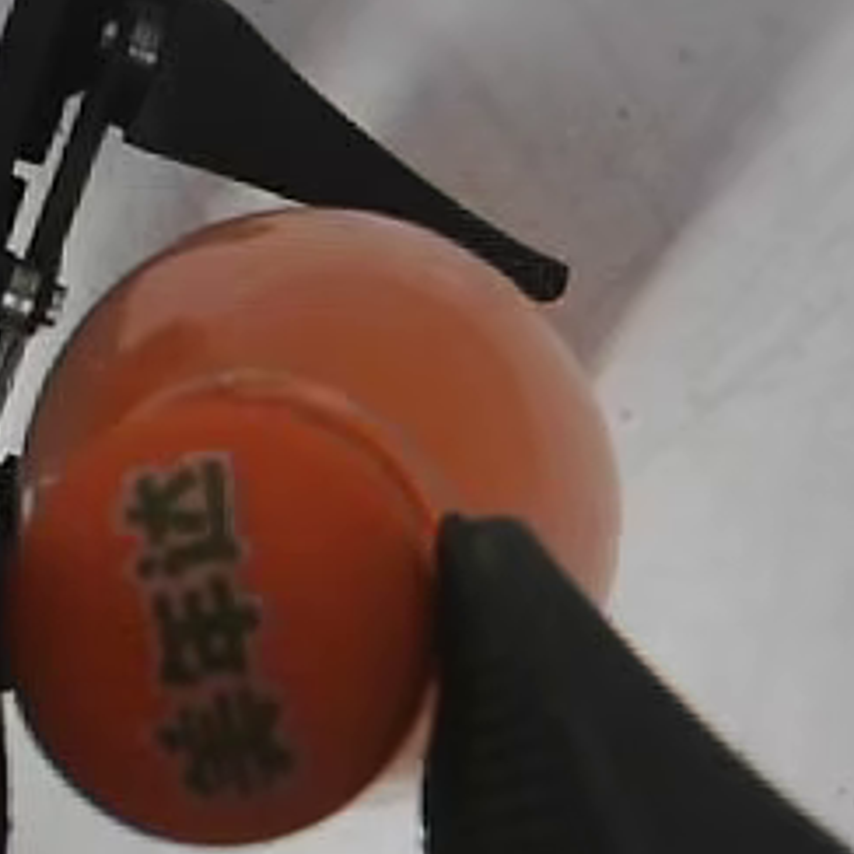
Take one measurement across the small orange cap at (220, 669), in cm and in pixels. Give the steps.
True span: about 3.0 cm
Edge pixels: (220, 379), (220, 841)
Span in the image = 841 - 379 = 462 px
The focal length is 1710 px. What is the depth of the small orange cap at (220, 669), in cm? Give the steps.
Depth = focal length * true span / span in the image = 1710 * 3.0 / 462 = 11.1 cm
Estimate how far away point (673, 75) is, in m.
0.339
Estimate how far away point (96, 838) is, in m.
0.364
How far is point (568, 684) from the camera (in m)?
0.094
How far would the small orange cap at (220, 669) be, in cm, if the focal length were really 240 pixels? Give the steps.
Depth = focal length * true span / span in the image = 240 * 3.0 / 462 = 1.6 cm
